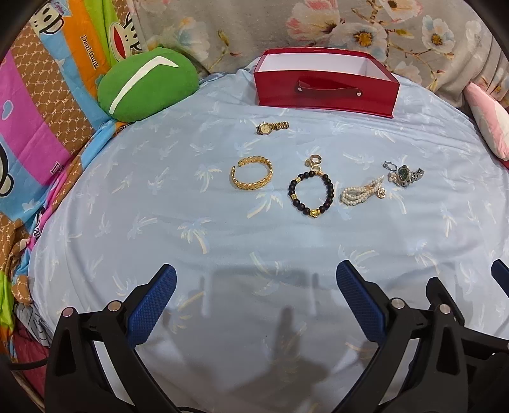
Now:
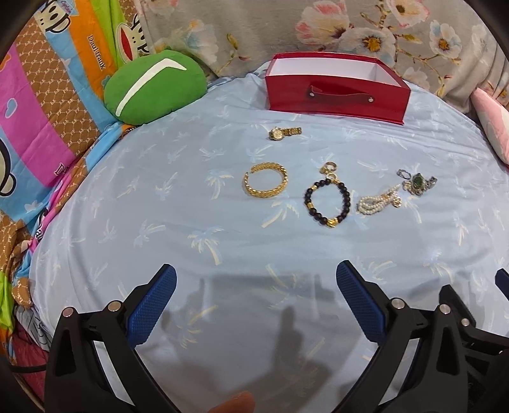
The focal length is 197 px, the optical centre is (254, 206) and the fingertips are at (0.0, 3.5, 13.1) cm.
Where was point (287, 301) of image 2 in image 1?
[271, 288]
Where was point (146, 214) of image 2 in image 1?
[139, 208]
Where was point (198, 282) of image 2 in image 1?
[197, 277]
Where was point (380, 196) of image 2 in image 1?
[364, 187]
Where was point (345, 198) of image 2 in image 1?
[329, 189]
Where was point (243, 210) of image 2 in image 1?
[230, 202]
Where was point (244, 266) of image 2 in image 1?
[230, 255]
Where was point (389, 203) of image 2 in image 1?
[373, 194]
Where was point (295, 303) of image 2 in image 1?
[278, 289]
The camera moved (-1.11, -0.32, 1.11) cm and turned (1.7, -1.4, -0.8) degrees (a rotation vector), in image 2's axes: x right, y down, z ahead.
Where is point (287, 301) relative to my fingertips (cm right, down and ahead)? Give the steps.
Match in image 1: (271, 288)
Lens distortion: too large to triangulate
Estimated depth ≈ 15.6 cm
Right of the camera ≈ 2.9 cm
Down from the camera ≈ 8.4 cm
From the fingertips = (right, down, depth) − fingertips = (2.9, 8.4, 15.6) − (0.0, 3.5, 13.1) = (2.9, 4.9, 2.5) cm
If I closed now, would that point be between the fingertips? no
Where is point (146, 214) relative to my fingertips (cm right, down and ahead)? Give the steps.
Match in image 1: (139, 208)
Lens distortion: too large to triangulate
Estimated depth ≈ 24.9 cm
Right of the camera ≈ -15.4 cm
Down from the camera ≈ 1.2 cm
From the fingertips = (right, down, depth) − fingertips = (-15.4, 1.2, 24.9) − (0.0, 3.5, 13.1) = (-15.4, -2.3, 11.8) cm
If I closed now, would that point be between the fingertips? no
